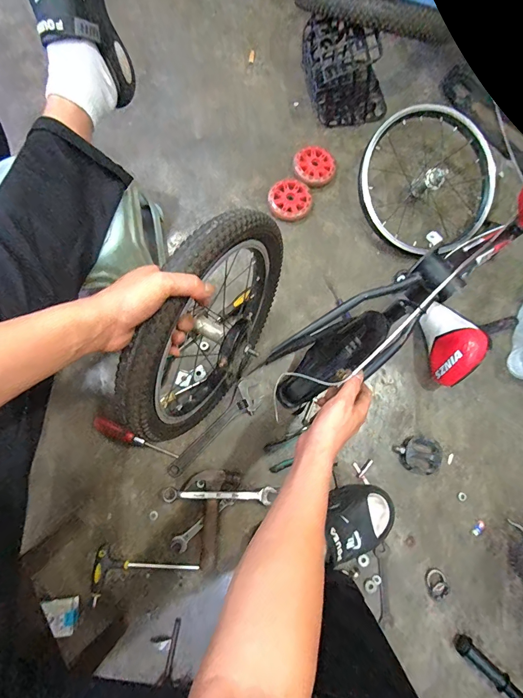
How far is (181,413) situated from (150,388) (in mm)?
166

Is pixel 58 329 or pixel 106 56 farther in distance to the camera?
pixel 106 56

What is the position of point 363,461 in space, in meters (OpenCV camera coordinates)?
(0.211, 0.232, 0.727)

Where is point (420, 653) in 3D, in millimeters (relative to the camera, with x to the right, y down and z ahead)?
(298, 568, 659)

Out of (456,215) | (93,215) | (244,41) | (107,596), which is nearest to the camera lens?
(93,215)

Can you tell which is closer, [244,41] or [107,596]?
[107,596]

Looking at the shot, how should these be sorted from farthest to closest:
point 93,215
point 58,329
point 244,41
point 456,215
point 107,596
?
1. point 244,41
2. point 456,215
3. point 107,596
4. point 93,215
5. point 58,329

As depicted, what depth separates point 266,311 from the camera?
0.718m

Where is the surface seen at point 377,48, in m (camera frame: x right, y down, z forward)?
(0.238, -0.616, 0.723)

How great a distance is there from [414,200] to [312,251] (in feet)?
0.886

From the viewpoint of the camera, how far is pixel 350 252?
2.704ft

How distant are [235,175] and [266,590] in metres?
0.838

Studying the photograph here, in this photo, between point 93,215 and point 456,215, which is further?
point 456,215

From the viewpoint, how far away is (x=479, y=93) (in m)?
0.874

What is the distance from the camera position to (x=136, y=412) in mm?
440

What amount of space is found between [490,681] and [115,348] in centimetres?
87.7

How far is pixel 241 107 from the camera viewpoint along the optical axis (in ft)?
2.905

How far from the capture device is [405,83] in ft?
3.003

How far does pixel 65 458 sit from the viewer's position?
2.318ft

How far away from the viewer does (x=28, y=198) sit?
0.475 meters

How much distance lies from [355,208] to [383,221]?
0.093 meters

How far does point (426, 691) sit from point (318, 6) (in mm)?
1373

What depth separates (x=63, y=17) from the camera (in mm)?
520
